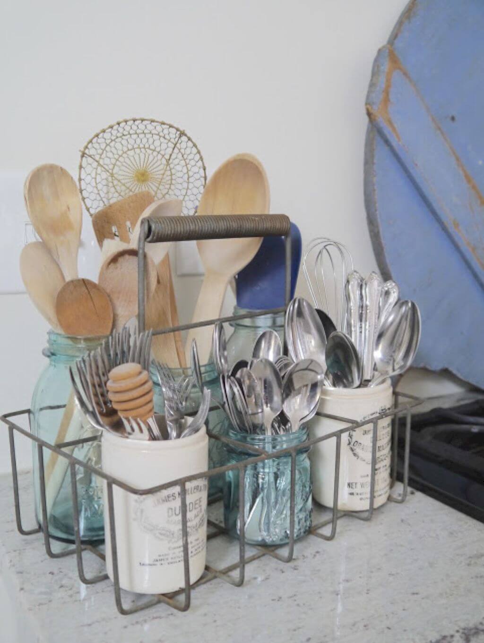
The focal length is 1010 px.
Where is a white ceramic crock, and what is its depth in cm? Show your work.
Position in the image: (156, 511)
Opposite edges: (154, 593), (157, 441)
Span in the image = sqrt((157 - 154)^2 + (593 - 441)^2) = 152 px
Actual span ≈ 11.1 cm
Depth = focal length * actual span / span in the image = 1010 * 11.1 / 152 = 73.8 cm
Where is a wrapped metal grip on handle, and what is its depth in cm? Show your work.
Position in the image: (214, 227)
Opposite edges: (141, 231), (290, 224)
Span in the image = sqrt((290 - 141)^2 + (231 - 224)^2) = 149 px
Actual span ≈ 12.2 cm
Depth = focal length * actual span / span in the image = 1010 * 12.2 / 149 = 82.7 cm
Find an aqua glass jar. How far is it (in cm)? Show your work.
Position in the image: (59, 431)
Opposite edges: (55, 332), (73, 541)
Span in the image = sqrt((73 - 55)^2 + (541 - 332)^2) = 210 px
Actual span ≈ 17.4 cm
Depth = focal length * actual span / span in the image = 1010 * 17.4 / 210 = 83.7 cm
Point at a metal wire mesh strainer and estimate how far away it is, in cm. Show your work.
Position in the image: (141, 164)
Opposite edges: (79, 164), (204, 164)
Span in the image = 204 - 79 = 125 px
Actual span ≈ 11.9 cm
Depth = focal length * actual span / span in the image = 1010 * 11.9 / 125 = 96.2 cm
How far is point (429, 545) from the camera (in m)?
0.852
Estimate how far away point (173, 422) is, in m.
0.765
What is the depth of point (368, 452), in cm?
86.8
